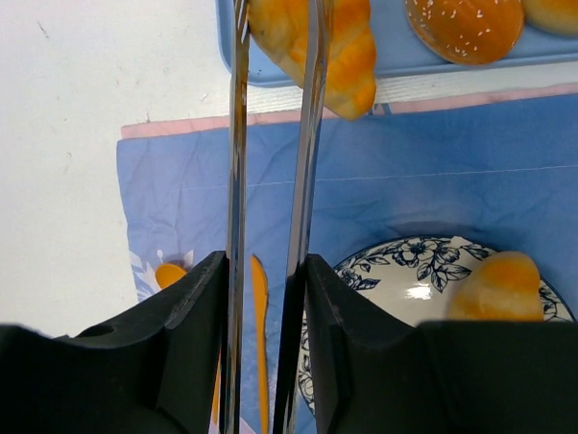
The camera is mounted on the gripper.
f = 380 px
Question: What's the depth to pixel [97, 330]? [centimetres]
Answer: 7.2cm

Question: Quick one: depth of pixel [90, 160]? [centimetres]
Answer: 35.7cm

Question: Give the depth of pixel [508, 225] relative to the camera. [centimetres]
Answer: 27.8cm

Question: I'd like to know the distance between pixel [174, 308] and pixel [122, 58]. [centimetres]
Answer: 31.3cm

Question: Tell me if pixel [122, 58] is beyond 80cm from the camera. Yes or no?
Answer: No

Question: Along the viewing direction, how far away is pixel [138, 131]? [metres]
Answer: 0.337m

